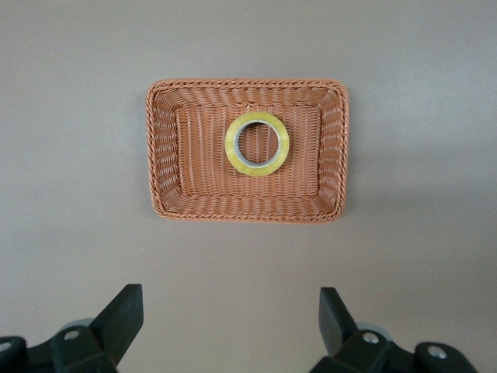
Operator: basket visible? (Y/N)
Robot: Y
